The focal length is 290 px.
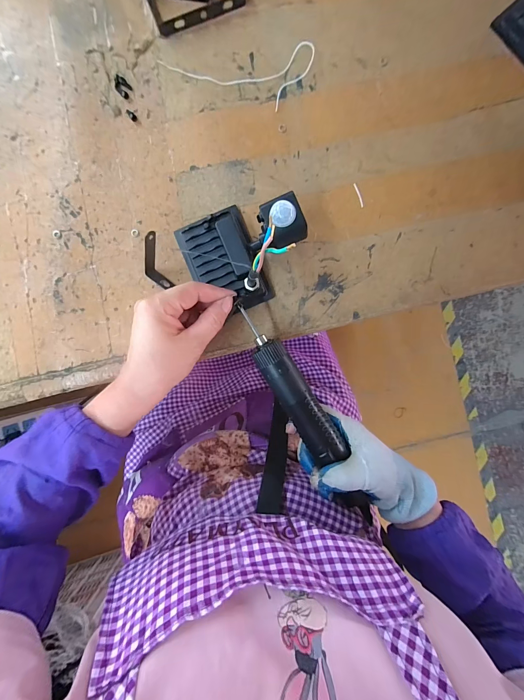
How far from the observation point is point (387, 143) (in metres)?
0.32

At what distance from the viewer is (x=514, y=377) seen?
1.17 metres

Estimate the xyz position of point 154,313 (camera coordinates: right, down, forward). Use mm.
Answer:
(-87, -29, 234)

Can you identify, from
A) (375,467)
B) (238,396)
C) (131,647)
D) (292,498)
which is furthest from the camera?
(238,396)

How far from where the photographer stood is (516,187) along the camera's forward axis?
12.64 inches

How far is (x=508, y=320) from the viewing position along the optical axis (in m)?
1.16

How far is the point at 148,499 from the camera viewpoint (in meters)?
0.41

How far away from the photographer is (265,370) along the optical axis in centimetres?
28.3

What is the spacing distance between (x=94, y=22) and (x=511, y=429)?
1.60 metres

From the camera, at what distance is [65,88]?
321mm

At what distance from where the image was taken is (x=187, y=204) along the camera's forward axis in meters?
0.32

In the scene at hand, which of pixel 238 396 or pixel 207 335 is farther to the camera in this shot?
pixel 238 396

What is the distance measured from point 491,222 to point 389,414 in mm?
959

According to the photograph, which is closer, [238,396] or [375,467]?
[375,467]

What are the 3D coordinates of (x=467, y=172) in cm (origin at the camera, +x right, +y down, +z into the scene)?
(22.7, -19.7, 32.1)

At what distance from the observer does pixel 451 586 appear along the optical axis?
28.4 centimetres

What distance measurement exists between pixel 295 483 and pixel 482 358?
117.6cm

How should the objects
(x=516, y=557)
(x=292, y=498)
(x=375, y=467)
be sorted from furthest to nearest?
1. (x=516, y=557)
2. (x=292, y=498)
3. (x=375, y=467)

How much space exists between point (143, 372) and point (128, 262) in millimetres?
152

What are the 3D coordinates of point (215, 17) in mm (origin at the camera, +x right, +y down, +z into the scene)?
(-52, -366, 320)

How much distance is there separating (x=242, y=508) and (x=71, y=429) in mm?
184

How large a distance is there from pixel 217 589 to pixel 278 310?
0.25m
